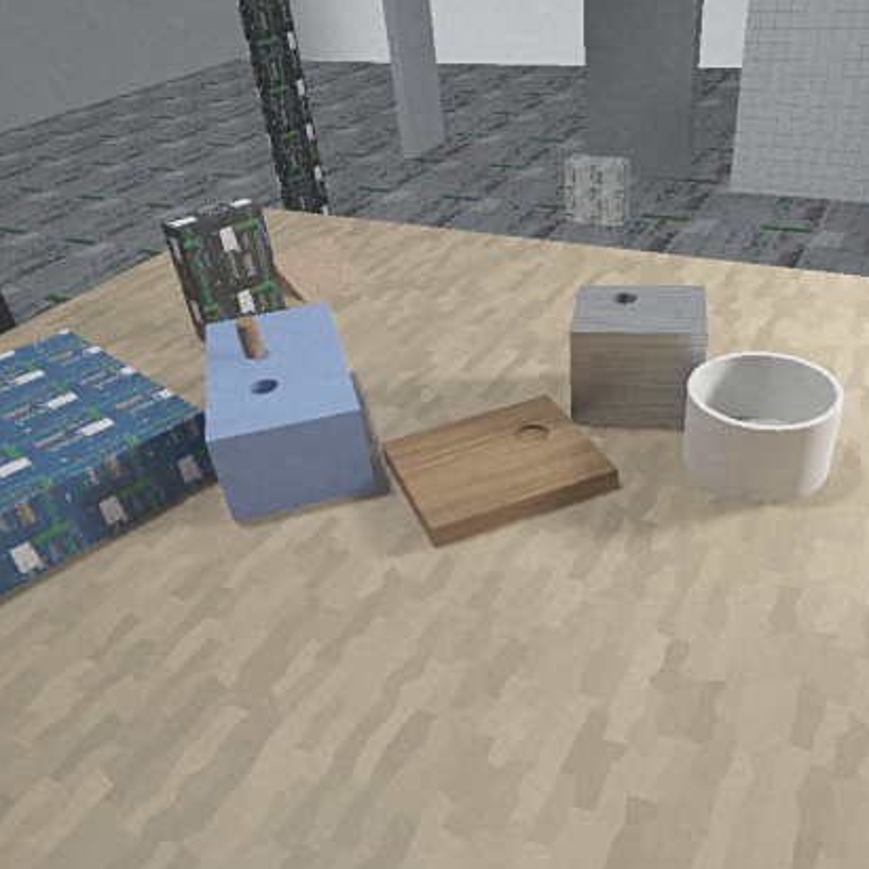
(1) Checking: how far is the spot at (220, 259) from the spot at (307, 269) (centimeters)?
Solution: 13
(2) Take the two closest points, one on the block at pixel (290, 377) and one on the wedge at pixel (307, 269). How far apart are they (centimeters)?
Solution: 15
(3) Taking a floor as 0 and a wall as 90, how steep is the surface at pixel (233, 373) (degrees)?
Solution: 0
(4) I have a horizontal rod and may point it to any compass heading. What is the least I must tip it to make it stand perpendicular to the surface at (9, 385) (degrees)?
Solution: 90
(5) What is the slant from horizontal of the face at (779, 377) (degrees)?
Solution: 90
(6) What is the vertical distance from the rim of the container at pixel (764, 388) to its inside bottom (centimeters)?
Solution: 5
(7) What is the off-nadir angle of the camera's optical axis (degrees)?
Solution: 56
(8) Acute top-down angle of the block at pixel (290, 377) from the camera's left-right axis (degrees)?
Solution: 77
